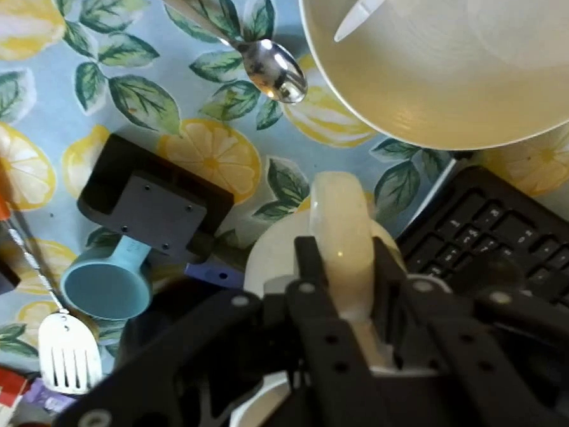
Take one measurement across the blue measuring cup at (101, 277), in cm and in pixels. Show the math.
Physical size: about 6.5 cm
Endpoints: (61, 277), (145, 277)
Size in the image = 145 - 61 = 84 px
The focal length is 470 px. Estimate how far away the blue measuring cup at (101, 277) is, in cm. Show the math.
Distance from the camera = focal length * physical size / size in the image = 470 * 6.5 / 84 = 36.4 cm
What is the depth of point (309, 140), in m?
0.327
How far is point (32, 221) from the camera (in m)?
0.370
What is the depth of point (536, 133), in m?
0.289
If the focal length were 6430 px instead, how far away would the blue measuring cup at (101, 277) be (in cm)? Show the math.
Distance from the camera = focal length * physical size / size in the image = 6430 * 6.5 / 84 = 497.6 cm
